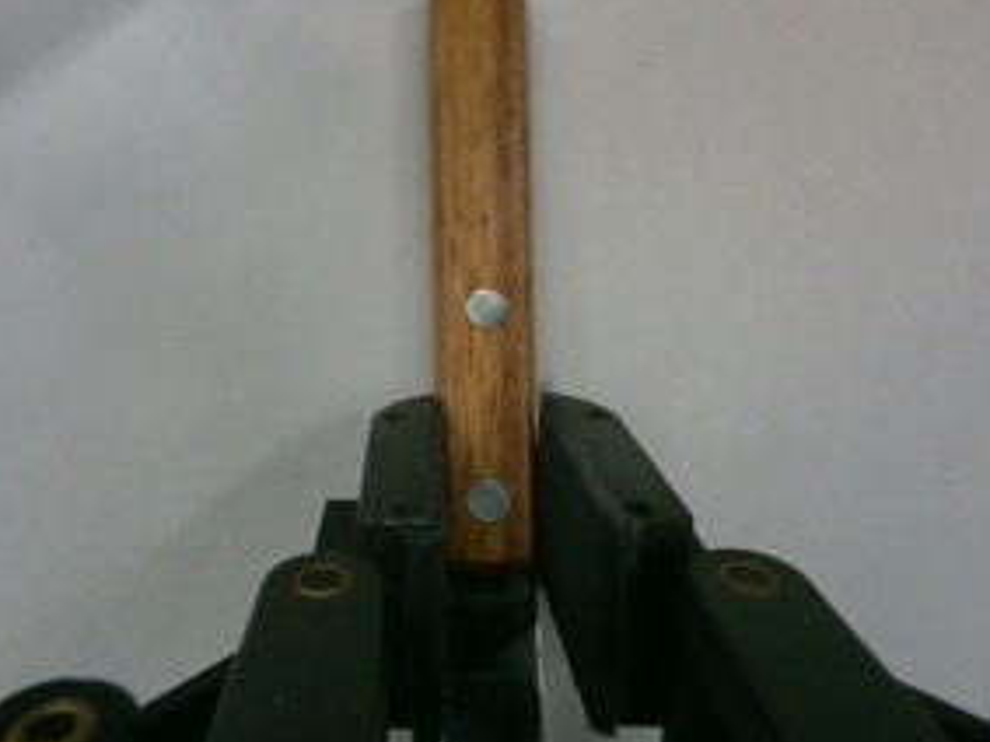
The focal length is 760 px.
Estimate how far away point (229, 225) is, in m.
0.125
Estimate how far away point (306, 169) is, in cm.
12.8
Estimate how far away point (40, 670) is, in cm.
10.7
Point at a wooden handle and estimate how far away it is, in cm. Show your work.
Pixel: (481, 131)
Opposite edges: (438, 279), (529, 277)
Span in pixels = sqrt((529 - 438)^2 + (279 - 277)^2) = 91 px
Physical span ≈ 1.1 cm
Distance from the camera = focal length * physical span / span in pixels = 760 * 1.1 / 91 = 9.2 cm
